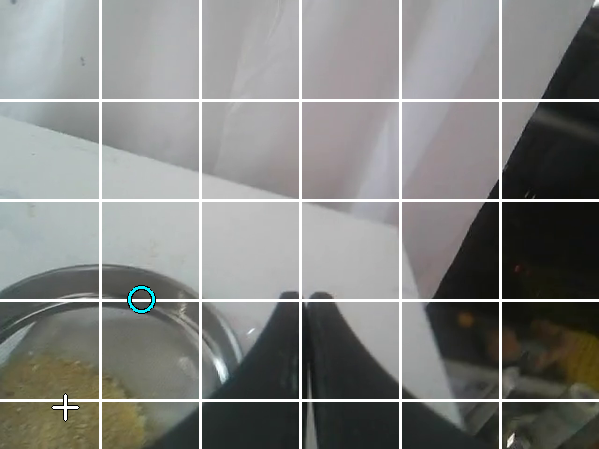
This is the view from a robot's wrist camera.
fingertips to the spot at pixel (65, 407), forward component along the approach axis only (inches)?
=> 6 inches.
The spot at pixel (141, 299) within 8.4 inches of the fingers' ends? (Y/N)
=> N.
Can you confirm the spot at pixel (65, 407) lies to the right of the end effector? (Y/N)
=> N.
